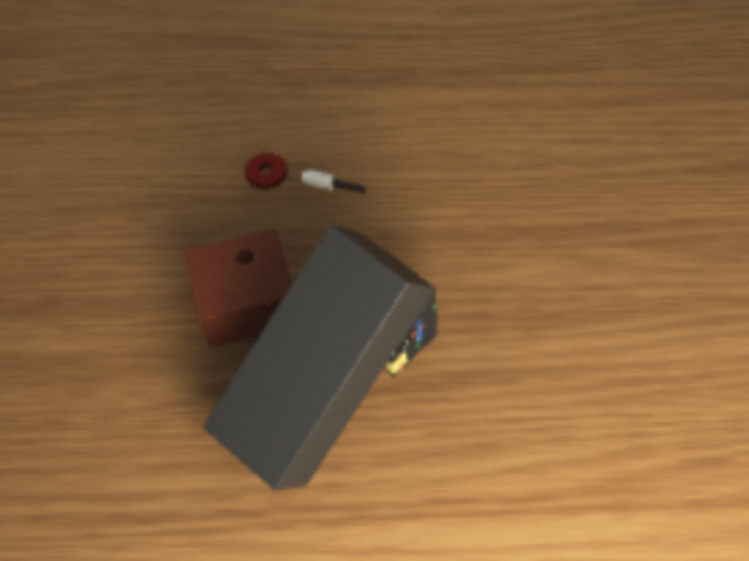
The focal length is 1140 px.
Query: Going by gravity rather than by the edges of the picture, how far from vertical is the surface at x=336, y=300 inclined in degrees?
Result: 56
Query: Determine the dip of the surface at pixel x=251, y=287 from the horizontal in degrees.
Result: 1
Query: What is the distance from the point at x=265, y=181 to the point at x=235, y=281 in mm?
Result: 131
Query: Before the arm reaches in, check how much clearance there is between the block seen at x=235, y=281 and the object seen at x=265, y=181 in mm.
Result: 73
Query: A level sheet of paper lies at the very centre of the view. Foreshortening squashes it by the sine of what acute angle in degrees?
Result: 58
